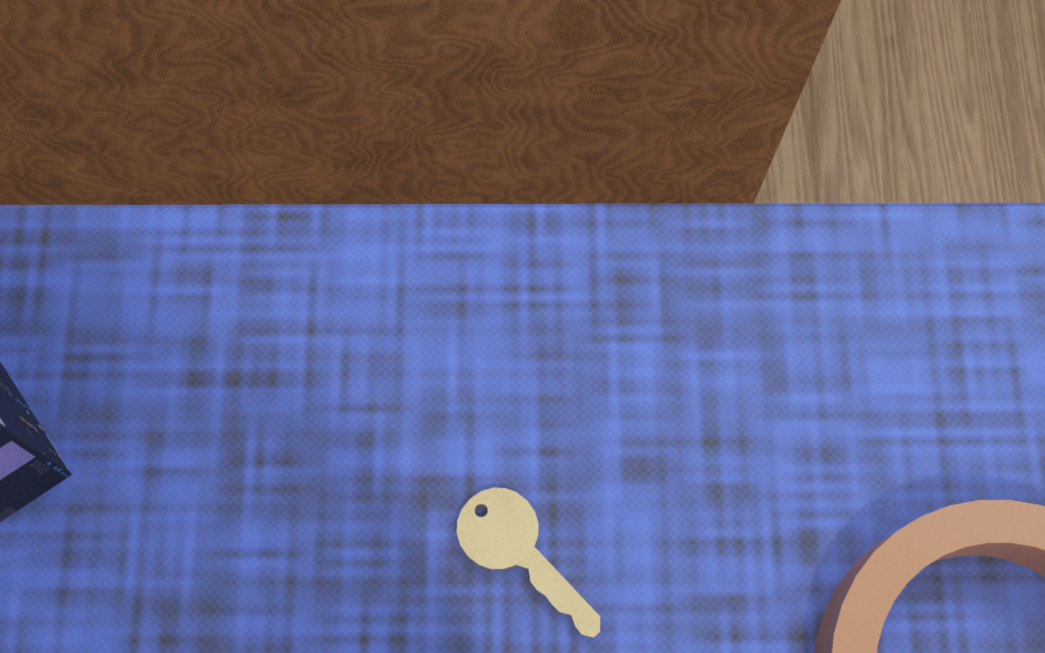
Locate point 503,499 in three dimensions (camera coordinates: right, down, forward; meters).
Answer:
(-0.006, 0.051, 0.405)

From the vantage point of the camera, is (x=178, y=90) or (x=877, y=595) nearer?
(x=877, y=595)

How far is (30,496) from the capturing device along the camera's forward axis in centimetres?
40.3

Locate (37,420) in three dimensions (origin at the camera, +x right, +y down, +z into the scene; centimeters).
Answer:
(-14.7, 2.9, 41.3)

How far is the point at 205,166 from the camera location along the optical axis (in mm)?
1248

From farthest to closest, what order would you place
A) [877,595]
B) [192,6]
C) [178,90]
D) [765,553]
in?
[178,90] → [192,6] → [765,553] → [877,595]

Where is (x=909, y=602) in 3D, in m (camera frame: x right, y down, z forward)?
(0.114, 0.081, 0.401)

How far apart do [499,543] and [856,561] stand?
105 mm

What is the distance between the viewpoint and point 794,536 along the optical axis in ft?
1.33

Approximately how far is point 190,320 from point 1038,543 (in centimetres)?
26.0

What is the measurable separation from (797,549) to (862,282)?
0.09m

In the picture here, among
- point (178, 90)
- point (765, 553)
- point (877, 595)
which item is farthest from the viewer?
point (178, 90)

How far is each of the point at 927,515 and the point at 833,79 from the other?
1.12m

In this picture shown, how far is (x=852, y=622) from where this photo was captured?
375 millimetres

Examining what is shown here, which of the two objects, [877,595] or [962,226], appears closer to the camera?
[877,595]

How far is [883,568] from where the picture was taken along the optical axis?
38.0cm

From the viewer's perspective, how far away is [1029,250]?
43.6 centimetres

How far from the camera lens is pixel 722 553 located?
0.41 metres

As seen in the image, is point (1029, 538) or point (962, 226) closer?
point (1029, 538)

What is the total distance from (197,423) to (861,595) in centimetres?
20.2

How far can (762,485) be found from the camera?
0.41 m

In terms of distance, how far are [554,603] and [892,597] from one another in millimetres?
95

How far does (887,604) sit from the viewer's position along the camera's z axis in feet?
1.24
